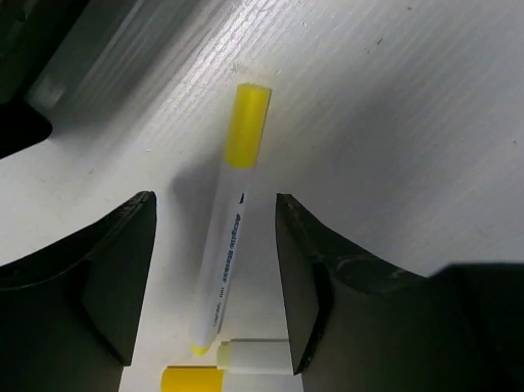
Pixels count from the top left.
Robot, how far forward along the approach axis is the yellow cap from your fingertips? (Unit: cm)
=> 2.3 centimeters
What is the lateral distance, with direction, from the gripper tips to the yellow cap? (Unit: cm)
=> 1.3 centimeters right
